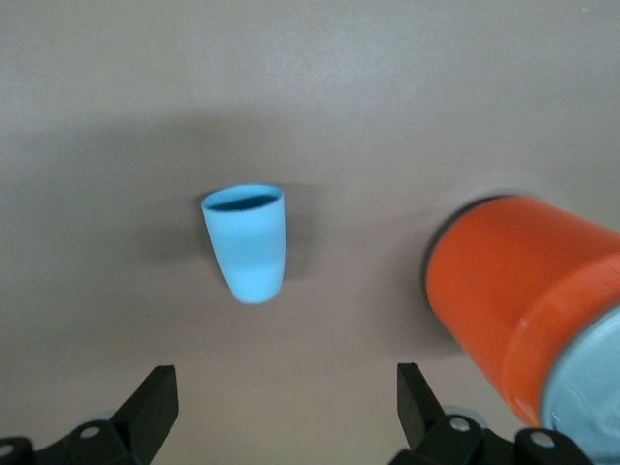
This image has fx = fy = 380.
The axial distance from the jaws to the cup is 7.1 in.
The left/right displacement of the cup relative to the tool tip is 1.8 in to the left.
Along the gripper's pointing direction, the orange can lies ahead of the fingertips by 5.1 in.
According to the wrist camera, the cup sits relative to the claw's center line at 1.2 in up.
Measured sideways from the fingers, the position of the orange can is 7.1 in to the right.
